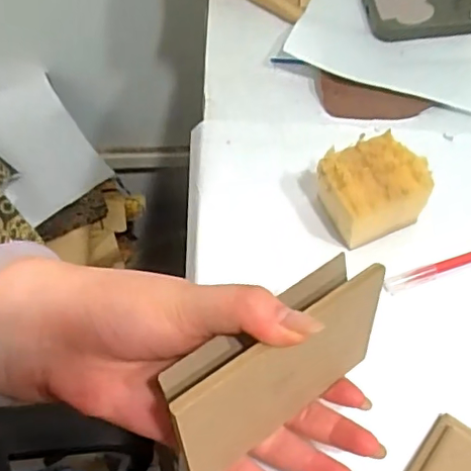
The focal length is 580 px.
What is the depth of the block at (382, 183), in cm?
41.6
